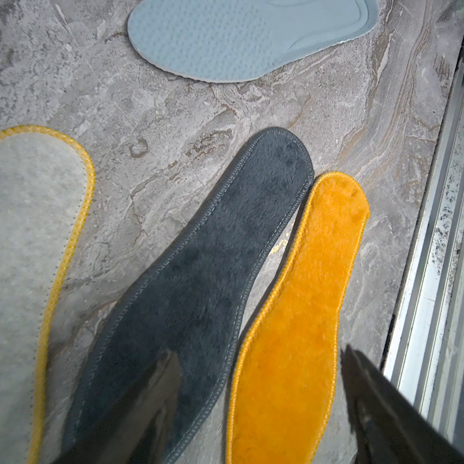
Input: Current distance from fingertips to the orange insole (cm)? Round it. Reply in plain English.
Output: The distance from the fingertips to the orange insole is 11 cm.
